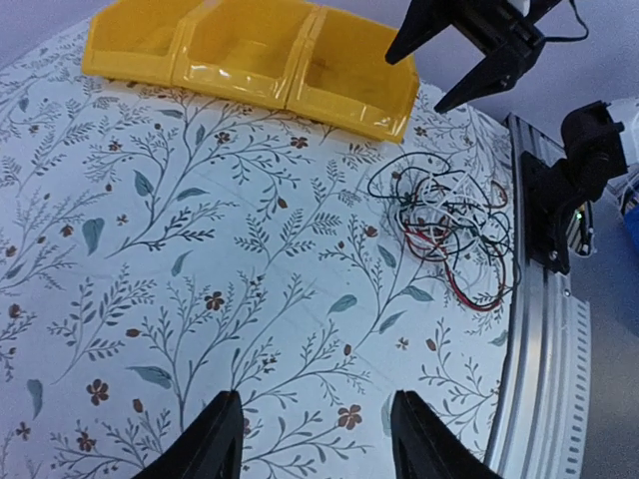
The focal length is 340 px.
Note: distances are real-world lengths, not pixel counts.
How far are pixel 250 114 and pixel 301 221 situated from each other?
0.139 meters

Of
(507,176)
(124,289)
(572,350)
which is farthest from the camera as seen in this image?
(507,176)

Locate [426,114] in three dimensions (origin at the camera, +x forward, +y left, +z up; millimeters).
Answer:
(420, -148, 161)

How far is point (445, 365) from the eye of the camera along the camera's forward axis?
0.793ft

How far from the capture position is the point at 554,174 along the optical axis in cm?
33.6

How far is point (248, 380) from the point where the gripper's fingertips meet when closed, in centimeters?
12.8

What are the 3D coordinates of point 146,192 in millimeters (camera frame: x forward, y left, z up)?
(259, 142, 36)

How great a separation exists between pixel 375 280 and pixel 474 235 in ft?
0.432

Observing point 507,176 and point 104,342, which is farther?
point 507,176

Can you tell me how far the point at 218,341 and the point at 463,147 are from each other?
36.8cm

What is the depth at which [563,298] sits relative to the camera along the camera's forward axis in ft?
1.010

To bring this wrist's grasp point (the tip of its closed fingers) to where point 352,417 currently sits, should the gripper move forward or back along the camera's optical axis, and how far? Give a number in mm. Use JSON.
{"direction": "forward", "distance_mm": 113}

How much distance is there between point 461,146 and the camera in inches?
15.79

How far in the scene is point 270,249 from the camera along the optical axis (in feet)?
0.852

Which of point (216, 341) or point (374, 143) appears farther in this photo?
point (374, 143)

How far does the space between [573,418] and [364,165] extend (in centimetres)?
33.7

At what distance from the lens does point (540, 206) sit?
14.11 inches

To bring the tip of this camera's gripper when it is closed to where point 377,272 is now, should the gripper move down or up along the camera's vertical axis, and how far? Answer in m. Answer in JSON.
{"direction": "up", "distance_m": 0.021}

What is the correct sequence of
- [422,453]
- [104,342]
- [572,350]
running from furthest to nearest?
1. [572,350]
2. [104,342]
3. [422,453]

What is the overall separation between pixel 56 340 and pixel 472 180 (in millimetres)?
433

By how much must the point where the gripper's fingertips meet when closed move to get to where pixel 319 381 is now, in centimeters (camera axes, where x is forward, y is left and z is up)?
(12.2, -0.2, -4.7)

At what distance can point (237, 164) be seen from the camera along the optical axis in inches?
11.68

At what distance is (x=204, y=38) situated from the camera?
31.1cm

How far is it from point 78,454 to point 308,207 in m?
0.259

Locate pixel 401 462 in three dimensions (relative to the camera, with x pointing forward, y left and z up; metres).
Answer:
(0.085, -0.026, -0.069)

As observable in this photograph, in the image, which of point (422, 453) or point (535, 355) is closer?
point (422, 453)

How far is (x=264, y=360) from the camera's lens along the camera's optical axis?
21.5cm
